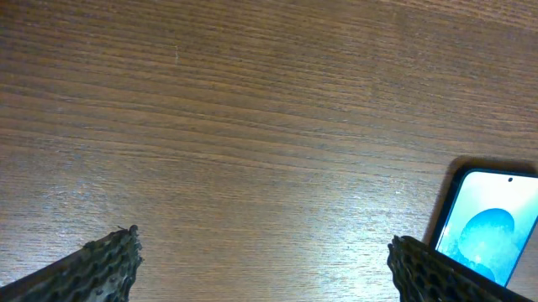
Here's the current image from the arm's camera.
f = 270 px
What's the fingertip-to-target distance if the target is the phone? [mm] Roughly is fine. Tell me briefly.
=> Around 197 mm, I'd say.
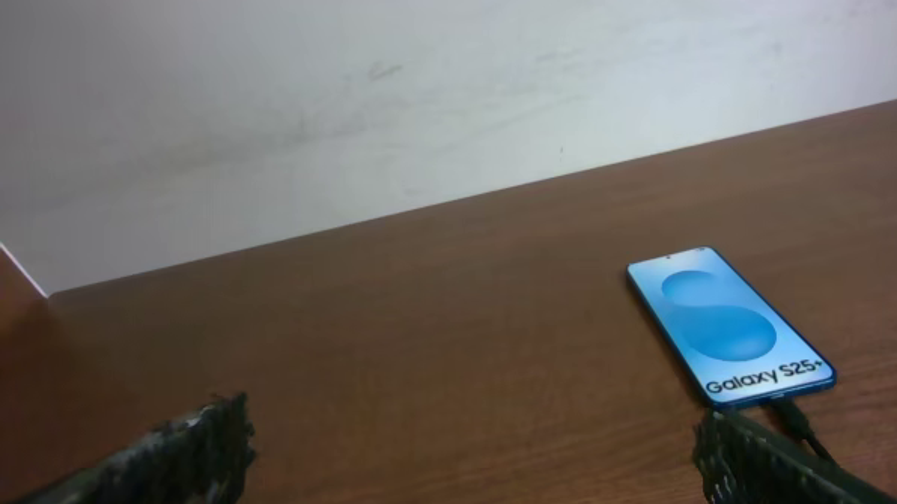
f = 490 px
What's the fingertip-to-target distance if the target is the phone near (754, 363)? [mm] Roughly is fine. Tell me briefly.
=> Around 266 mm, I'd say.
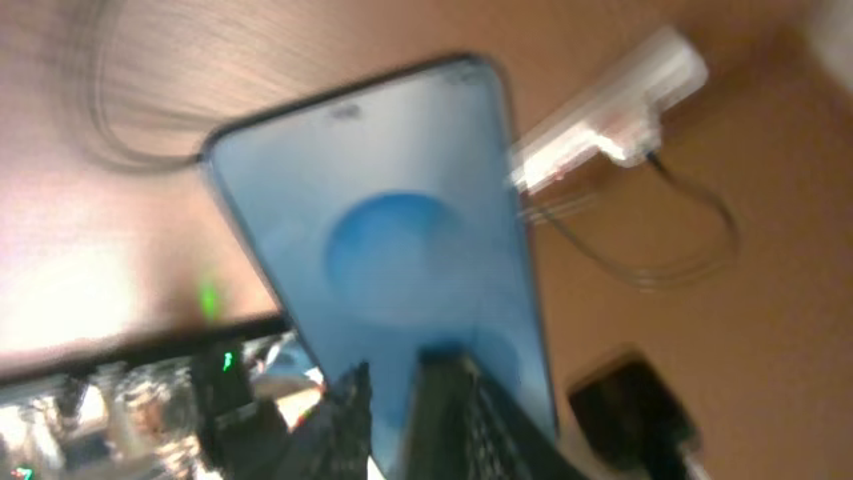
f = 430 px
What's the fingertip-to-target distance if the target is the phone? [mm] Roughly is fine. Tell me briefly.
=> Around 30 mm, I'd say.
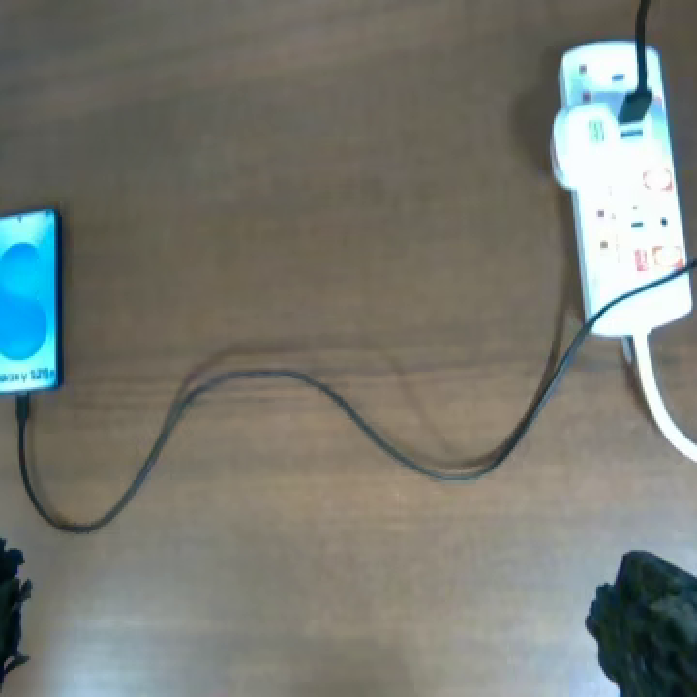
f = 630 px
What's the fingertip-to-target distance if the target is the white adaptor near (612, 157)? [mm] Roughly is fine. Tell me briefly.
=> Around 399 mm, I'd say.
